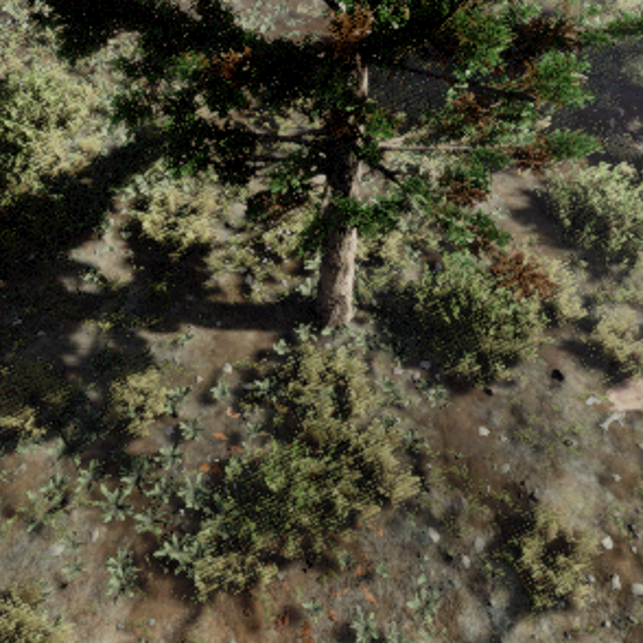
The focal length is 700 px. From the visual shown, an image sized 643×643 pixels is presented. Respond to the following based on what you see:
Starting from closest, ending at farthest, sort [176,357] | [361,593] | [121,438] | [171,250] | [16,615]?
[16,615]
[361,593]
[121,438]
[176,357]
[171,250]

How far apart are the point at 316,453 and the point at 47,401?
259 centimetres

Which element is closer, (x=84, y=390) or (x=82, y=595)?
(x=82, y=595)

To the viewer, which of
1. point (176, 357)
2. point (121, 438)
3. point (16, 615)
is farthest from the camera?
point (176, 357)

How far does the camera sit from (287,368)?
7347 millimetres

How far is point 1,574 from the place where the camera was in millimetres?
5838

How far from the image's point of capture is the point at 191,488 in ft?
21.6

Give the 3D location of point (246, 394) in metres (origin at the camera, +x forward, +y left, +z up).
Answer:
(7.37, 0.78, -0.68)

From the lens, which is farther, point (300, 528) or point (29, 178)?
point (29, 178)

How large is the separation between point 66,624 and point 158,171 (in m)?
5.35

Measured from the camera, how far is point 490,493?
22.8 ft

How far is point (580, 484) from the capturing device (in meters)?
7.04

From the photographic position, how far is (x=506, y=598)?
644 cm

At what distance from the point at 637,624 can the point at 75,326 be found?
5805mm

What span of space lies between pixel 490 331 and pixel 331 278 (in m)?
1.71

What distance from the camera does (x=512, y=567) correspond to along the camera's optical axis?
21.5 feet

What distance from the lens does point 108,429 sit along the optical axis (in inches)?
271

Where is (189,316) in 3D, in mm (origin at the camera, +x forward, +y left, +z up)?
(7818, 1472, 114)

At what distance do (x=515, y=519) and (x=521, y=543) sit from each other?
0.32m

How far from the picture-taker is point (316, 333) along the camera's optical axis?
7849 millimetres

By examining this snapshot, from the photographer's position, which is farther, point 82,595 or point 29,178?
point 29,178

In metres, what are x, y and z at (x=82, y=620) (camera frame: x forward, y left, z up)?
(5.90, 1.86, -2.23)

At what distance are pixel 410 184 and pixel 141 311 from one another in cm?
353
